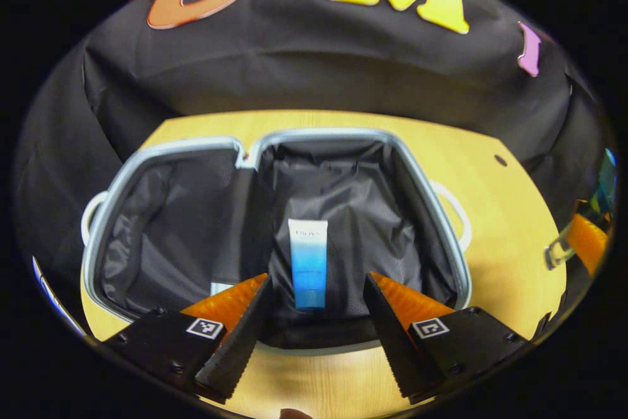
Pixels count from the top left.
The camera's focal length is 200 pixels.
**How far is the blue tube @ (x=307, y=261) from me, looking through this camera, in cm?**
20.7

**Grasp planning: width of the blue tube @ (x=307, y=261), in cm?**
3.9

